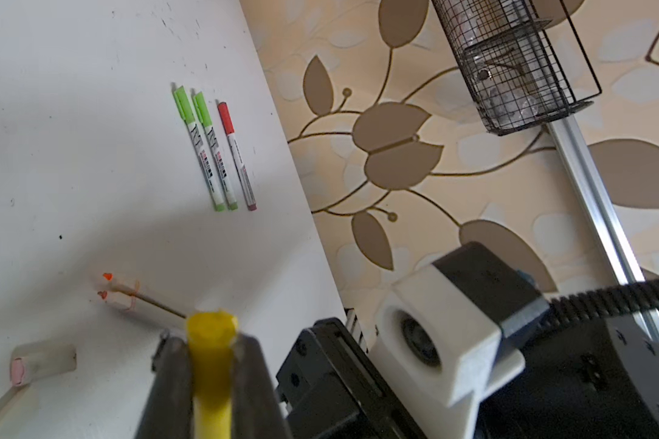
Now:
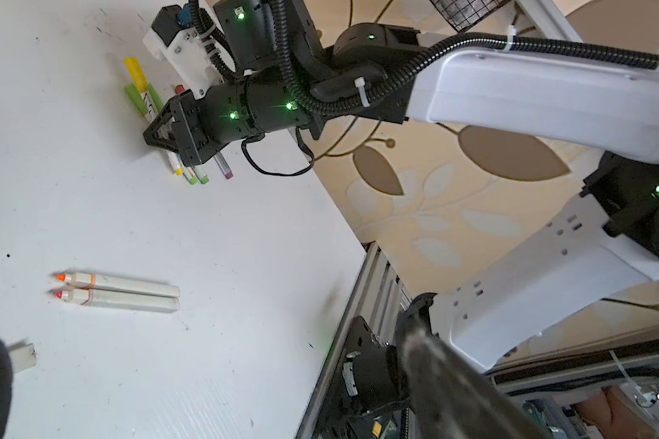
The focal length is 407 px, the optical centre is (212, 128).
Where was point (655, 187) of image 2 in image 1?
moved
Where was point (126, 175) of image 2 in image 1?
[170, 185]
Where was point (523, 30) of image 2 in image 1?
[543, 147]
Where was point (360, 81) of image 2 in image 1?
moved
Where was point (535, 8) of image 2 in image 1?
[562, 131]
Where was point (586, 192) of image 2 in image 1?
moved
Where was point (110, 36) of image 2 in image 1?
[172, 33]
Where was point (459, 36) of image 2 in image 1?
moved
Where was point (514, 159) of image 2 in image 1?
hidden
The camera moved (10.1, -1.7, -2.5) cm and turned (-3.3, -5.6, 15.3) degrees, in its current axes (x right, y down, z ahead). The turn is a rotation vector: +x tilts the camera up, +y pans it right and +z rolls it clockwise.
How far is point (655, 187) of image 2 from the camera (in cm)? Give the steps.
In image 1: it moved, so can't triangulate
Depth by eye ≈ 29.7 cm
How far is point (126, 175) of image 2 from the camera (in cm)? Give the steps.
In image 1: (170, 185)
Lens distortion: small
Corrected for the turn = (170, 185) rotated by (3.3, 5.6, -15.3) degrees = (223, 165)
Shift in x = 223 - 126 = 97 px
Pixels from centre = 223 - 212 = 11 px
Depth = (focal length × move right - pixels from centre × move ahead) / shift = (407 × 10.1 - 11 × (-2.5)) / 97 = (4110.7 - (-27.5)) / 97 = 4138.2 / 97 = 42.7 cm
